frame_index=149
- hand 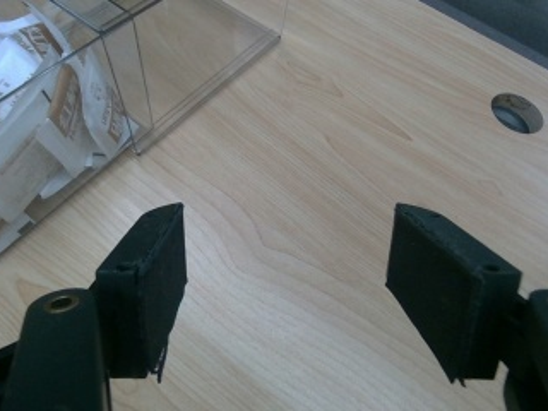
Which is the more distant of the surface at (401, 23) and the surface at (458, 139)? The surface at (401, 23).
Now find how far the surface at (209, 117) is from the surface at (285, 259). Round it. Around 5 inches, point to point.
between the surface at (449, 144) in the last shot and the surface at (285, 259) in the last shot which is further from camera My answer is the surface at (449, 144) in the last shot.
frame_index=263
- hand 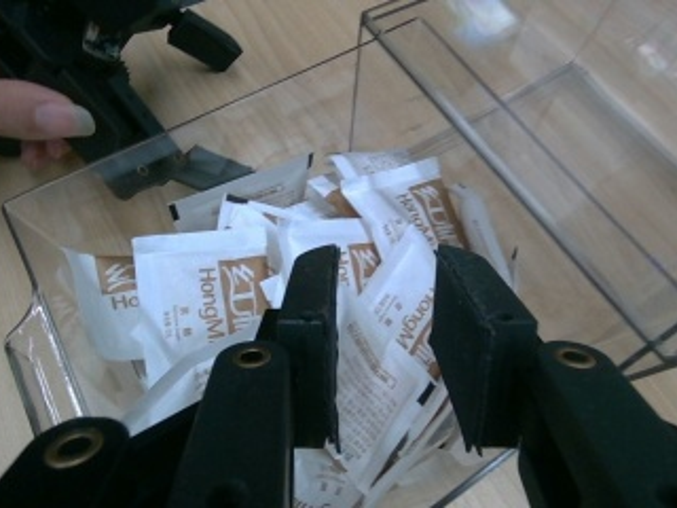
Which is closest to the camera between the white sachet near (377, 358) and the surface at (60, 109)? The white sachet near (377, 358) is closest.
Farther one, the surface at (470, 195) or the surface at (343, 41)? The surface at (343, 41) is the more distant one.
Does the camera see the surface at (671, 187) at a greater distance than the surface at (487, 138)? Yes
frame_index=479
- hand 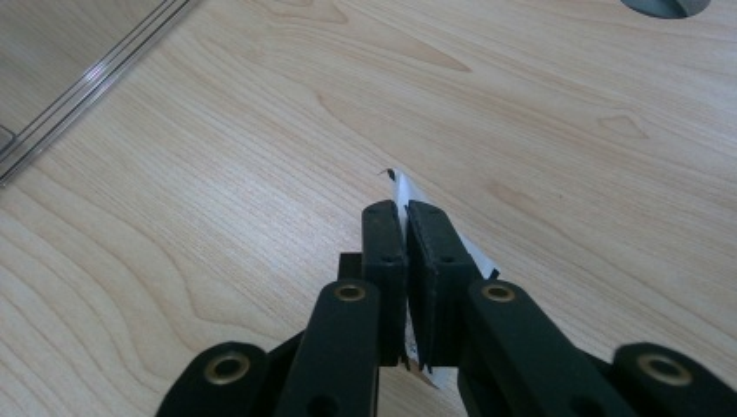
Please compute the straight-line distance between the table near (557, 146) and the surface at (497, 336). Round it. It comes to 5 inches.
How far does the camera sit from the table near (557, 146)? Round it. That's 7 inches.
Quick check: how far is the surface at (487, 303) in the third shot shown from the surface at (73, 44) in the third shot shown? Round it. That's roughly 10 inches.
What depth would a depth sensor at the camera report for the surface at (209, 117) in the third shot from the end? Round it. It's about 12 inches away.
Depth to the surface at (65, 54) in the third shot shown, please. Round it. Around 8 inches.
